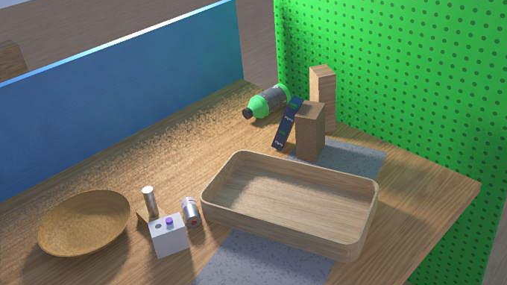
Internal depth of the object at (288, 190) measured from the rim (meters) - 0.045 metres
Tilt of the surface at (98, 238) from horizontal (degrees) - 0 degrees
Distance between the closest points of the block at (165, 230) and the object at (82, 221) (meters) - 0.051 metres
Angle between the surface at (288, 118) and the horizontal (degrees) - 90 degrees
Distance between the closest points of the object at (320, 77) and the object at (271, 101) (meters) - 0.092 metres
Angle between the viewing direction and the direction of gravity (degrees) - 54 degrees
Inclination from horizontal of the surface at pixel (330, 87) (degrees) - 90 degrees
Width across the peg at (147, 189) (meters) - 0.021 metres
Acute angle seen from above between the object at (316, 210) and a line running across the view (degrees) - 27 degrees
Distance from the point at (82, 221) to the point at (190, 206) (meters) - 0.237 metres
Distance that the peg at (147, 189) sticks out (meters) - 0.068 metres
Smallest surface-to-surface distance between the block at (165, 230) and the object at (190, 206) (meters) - 0.007 metres
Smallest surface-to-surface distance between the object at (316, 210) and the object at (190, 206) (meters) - 0.007 metres
